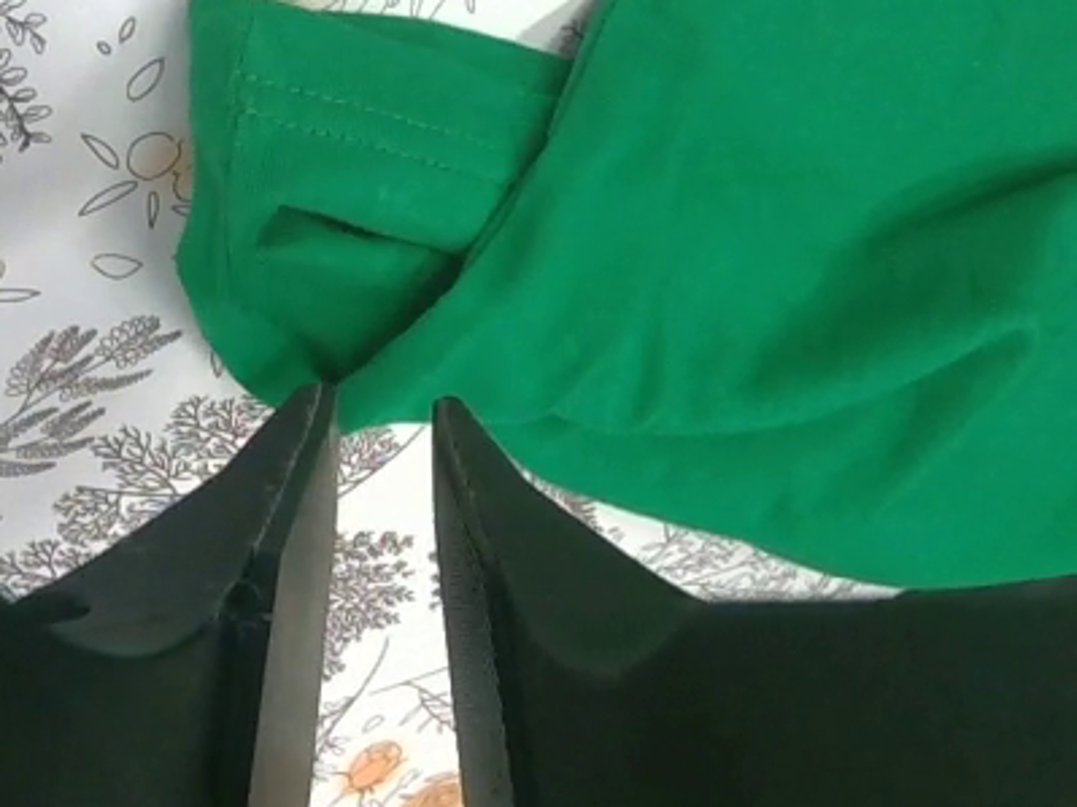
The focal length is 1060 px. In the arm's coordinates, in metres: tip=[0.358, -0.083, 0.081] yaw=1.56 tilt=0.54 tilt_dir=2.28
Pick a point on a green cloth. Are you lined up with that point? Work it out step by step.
Green cloth: pixel (867, 263)
Where the gripper would land: (274, 269)
Gap right in the picture ≈ 0.153 m
Gap up in the picture ≈ -0.036 m
Picture right, in the arm's axes = (cos(yaw), sin(yaw)) = (cos(1.56), sin(1.56)) = (0.011, 1.000)
Picture up, in the arm's axes = (-sin(yaw), cos(yaw)) = (-1.000, 0.011)
Move = gap right × picture right + gap up × picture up = 0.153 × (0.011, 1.000) + (-0.036) × (-1.000, 0.011) = (0.038, 0.153) m
New position = tip + move = (0.358, -0.083) + (0.038, 0.153) = (0.396, 0.070) m
Length of the move = √(0.038² + 0.153²) = 0.158 m
Lined up (within 0.02 m)? 0.158 ≥ 0.02, so no
